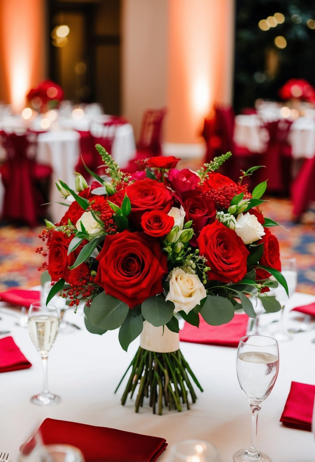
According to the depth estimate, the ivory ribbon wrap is 1.57 m from the camera.
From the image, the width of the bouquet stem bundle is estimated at 0.14 m.
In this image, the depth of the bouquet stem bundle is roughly 1.57 m.
